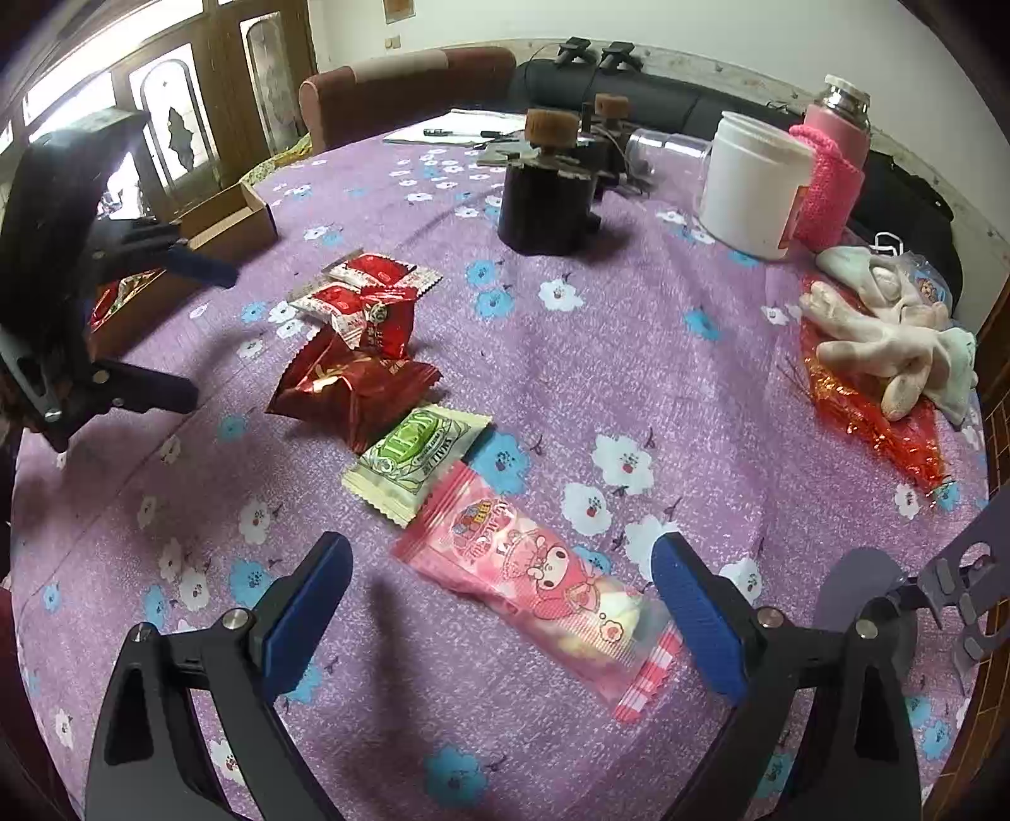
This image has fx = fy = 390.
Query: Distance from the cardboard box seen at (x=226, y=220) to the green packet seen at (x=398, y=472)?
A) 4 in
B) 19 in
C) 9 in
Result: B) 19 in
Query: What is the depth value of the cardboard box seen at (x=226, y=220)?
A) 14 in
B) 44 in
C) 25 in
Result: A) 14 in
Query: The green packet seen at (x=398, y=472) width? A rough figure will do.
Result: 1 in
